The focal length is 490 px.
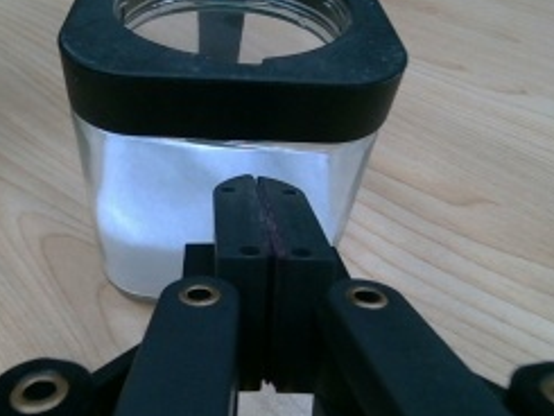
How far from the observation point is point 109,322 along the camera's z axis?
5.58 inches

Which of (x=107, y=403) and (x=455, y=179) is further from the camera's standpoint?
(x=455, y=179)

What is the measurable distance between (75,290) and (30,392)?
98 mm

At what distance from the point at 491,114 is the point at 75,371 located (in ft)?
0.78

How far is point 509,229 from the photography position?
19.4 centimetres

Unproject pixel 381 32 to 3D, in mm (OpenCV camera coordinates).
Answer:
(23, -39, 111)

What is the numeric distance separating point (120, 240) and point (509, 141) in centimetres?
18.4

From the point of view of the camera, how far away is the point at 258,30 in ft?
0.46

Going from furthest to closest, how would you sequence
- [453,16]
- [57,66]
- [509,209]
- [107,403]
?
[453,16] > [57,66] > [509,209] > [107,403]

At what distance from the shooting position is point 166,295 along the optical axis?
0.232 feet

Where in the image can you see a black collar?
[234, 55]

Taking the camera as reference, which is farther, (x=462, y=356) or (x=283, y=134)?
(x=462, y=356)

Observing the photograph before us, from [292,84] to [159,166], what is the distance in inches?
1.38

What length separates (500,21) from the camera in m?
0.33

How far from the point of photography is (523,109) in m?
0.26

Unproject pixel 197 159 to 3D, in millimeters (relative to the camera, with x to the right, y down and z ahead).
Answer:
(-18, -11, 107)

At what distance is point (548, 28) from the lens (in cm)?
32.9

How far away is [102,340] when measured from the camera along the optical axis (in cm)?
13.7
